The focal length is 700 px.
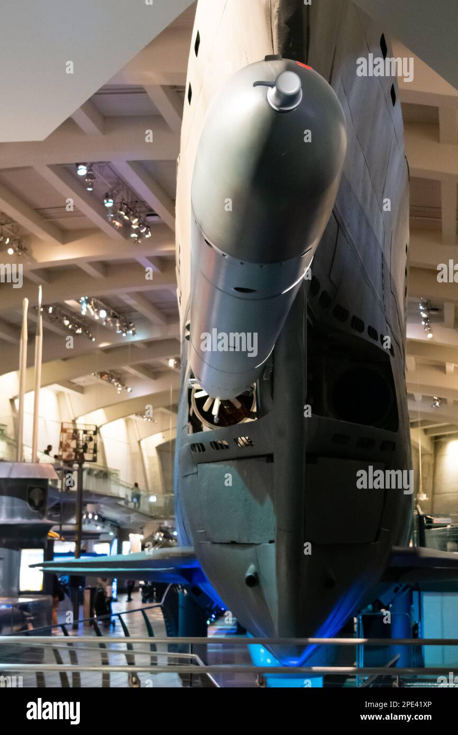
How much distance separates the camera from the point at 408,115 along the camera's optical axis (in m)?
14.3

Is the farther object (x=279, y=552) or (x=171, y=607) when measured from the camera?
(x=171, y=607)

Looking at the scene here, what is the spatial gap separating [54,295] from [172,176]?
7.13 m

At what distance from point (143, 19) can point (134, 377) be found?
3003 centimetres

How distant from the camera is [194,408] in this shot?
23.2 feet

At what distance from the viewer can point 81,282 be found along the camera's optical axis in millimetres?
22516

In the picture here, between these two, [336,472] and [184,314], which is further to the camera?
[184,314]

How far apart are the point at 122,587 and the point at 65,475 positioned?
8.73 meters

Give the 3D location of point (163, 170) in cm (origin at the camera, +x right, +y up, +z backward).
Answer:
(-159, 481, -1700)

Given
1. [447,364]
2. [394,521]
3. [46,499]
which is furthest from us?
[447,364]

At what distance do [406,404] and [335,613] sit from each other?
254 centimetres

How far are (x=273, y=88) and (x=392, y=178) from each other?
4.67 m

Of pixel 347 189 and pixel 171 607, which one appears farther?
pixel 171 607

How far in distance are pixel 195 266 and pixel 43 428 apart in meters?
31.8

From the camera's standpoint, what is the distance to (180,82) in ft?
39.8

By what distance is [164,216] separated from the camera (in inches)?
713

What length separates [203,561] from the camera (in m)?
6.98

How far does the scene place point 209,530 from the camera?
677 centimetres

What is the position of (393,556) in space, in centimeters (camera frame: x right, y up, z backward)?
(162, -186, -687)

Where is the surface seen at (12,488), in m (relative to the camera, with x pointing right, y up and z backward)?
(-5.84, -3.26, -18.83)

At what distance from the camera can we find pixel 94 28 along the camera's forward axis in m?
5.34

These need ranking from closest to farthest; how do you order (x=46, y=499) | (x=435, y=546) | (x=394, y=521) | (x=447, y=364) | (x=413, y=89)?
(x=394, y=521), (x=413, y=89), (x=435, y=546), (x=46, y=499), (x=447, y=364)

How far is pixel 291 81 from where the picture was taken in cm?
295
